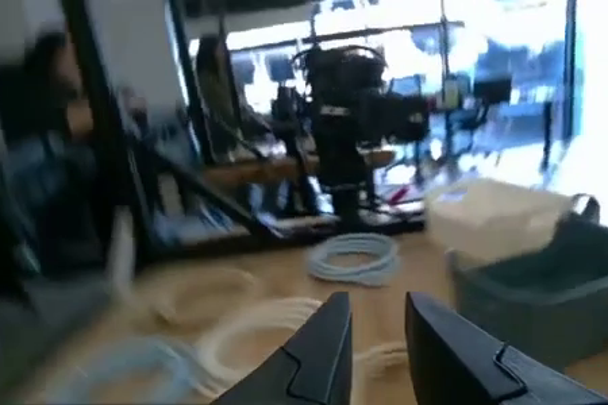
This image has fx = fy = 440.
How far ahead of the fingertips is the grey bin at pixel (562,299), measured along the gripper's pointing direction in mm? Leave out the unit.
217
What side-to-side motion aligns the claw with the grey bin at pixel (562,299) in mm? Leave out the unit. Use signs: + is right.
162
